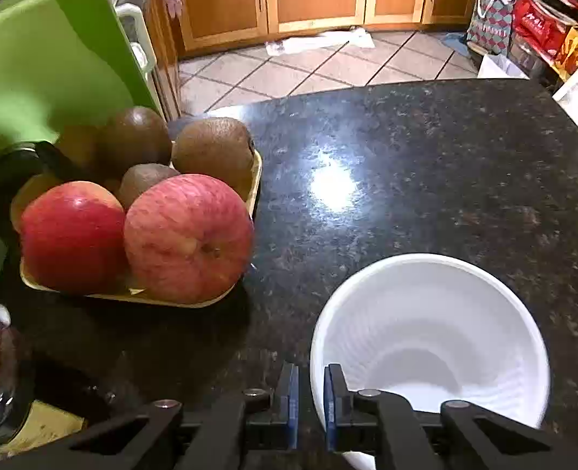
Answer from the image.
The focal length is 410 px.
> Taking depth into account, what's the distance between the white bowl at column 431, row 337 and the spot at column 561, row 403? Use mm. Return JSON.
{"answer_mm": 122}
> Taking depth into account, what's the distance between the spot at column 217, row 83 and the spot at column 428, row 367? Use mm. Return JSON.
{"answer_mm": 2220}
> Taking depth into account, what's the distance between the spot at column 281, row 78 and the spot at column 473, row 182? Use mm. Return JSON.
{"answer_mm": 2023}
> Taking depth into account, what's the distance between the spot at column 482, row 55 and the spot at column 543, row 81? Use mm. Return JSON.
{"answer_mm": 549}
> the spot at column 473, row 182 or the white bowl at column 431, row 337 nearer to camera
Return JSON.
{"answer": "white bowl at column 431, row 337"}
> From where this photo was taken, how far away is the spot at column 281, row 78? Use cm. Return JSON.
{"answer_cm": 216.9}
